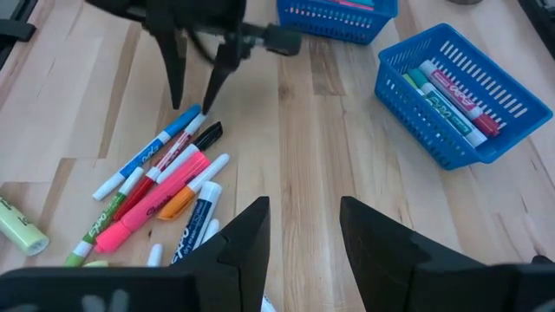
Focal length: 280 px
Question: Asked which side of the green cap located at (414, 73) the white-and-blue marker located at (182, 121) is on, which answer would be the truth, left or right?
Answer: left

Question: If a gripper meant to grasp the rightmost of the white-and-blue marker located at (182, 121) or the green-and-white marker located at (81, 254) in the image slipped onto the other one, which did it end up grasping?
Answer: the green-and-white marker

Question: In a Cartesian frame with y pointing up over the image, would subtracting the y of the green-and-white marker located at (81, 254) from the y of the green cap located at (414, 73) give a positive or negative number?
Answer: positive

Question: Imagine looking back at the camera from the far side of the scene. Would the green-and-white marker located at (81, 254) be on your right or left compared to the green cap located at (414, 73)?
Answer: right

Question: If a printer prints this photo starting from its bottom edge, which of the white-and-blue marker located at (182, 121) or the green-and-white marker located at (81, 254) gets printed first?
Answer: the green-and-white marker

